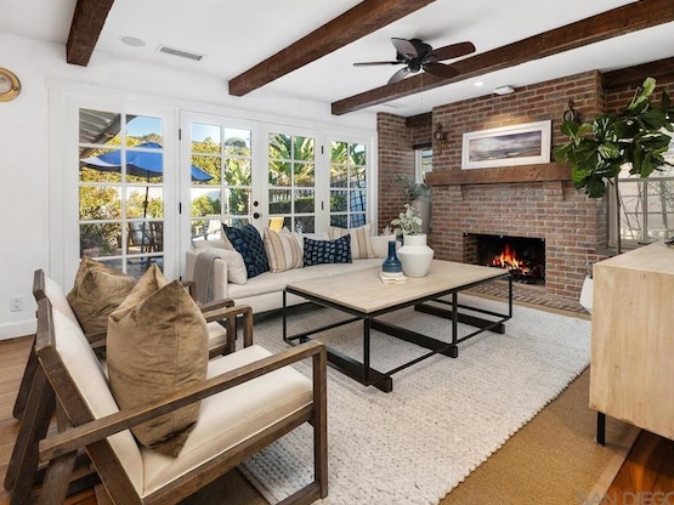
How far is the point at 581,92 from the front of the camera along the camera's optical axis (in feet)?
13.7

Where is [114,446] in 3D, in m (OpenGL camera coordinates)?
(-0.60, -0.52, -1.09)

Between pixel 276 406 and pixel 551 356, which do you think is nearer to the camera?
pixel 276 406

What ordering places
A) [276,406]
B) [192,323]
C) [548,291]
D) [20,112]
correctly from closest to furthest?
[192,323] → [276,406] → [20,112] → [548,291]

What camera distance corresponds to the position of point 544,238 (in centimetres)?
459

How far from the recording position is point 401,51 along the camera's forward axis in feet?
9.78

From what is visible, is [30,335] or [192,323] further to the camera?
[30,335]

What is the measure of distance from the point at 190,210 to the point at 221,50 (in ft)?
5.16

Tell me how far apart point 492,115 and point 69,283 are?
192 inches

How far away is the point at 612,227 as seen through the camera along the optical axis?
4.41 meters

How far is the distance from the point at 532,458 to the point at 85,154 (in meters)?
4.01

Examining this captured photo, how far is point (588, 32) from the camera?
2.93 meters

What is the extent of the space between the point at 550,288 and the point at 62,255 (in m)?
4.92

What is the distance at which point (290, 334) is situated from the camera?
3370 millimetres

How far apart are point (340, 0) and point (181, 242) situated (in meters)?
2.70

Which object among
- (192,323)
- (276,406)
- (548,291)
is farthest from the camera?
(548,291)

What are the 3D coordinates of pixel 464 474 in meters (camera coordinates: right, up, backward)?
(0.52, -0.91, -1.63)

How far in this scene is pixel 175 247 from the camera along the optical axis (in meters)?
4.12

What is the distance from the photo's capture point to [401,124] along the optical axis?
6264 mm

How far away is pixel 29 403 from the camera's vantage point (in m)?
1.47

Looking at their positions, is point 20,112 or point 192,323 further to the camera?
point 20,112

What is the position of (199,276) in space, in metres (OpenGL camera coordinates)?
(-1.21, -0.21, -3.59)

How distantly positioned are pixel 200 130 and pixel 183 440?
12.1 feet
